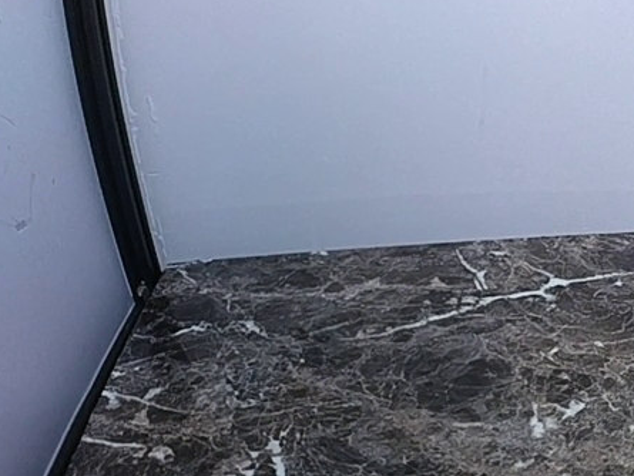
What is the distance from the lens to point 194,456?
25.4 cm

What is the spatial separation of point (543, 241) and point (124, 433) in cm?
40.0

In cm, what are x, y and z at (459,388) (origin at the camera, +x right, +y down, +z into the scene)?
(8.8, 9.2, 28.4)

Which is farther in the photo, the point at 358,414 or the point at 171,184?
the point at 171,184

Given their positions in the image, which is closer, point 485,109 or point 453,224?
point 485,109

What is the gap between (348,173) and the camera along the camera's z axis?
46.5 centimetres

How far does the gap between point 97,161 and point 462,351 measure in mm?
366

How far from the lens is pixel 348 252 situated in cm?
46.0

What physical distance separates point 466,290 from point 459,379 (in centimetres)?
10.9

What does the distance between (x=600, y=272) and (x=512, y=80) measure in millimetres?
195

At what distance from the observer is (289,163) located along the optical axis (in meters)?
0.46

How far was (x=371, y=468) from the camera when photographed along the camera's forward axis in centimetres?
23.8

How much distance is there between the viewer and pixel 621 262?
39.3 cm

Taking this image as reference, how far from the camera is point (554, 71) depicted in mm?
414

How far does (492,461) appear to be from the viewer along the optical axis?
0.23 meters

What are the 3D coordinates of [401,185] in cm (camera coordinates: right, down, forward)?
(8.1, -5.1, 46.9)

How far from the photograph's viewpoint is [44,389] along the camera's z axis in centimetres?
31.1

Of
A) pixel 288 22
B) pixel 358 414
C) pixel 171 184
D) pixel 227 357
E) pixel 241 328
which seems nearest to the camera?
pixel 358 414

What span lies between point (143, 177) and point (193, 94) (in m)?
0.10

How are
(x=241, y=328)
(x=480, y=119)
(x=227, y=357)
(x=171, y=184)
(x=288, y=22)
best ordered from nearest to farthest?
(x=227, y=357) → (x=241, y=328) → (x=288, y=22) → (x=480, y=119) → (x=171, y=184)

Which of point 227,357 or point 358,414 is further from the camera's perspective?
point 227,357

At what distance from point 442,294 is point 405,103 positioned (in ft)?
0.59

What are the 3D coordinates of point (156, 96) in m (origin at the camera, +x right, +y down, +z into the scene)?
(-0.153, -0.136, 0.438)
